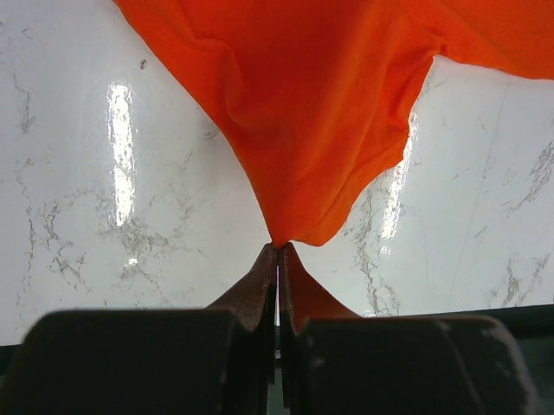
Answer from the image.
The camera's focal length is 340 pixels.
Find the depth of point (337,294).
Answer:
0.269 metres
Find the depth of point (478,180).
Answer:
0.270 metres
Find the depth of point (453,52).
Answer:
0.224 metres
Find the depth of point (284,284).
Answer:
0.099 metres
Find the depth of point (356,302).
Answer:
0.277 metres
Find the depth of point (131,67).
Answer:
0.185 metres
